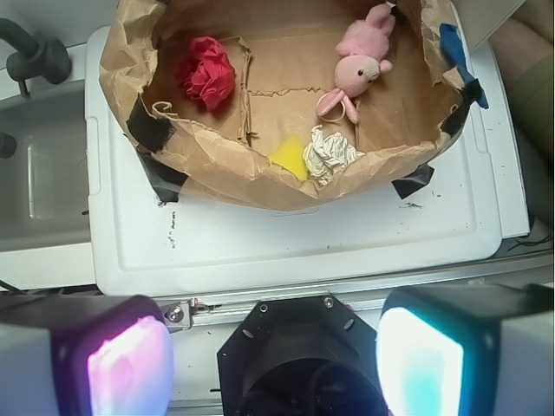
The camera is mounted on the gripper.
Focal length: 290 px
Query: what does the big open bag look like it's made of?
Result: it looks like it's made of brown paper.
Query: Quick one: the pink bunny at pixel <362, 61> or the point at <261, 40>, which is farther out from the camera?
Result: point at <261, 40>
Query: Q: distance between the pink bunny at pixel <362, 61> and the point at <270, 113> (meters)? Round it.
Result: 0.10
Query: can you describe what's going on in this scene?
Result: an open container with crumpled edges sits on a white surface, held down with bits of black tape, and it has a few small things in it like a soft toy and some crumpled items. there's a grey basin with a dark faucet off to the left. parts of the gripper with glowing lights show along the bottom.
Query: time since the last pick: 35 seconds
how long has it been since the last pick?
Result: 35 seconds
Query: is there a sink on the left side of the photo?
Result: yes, there is
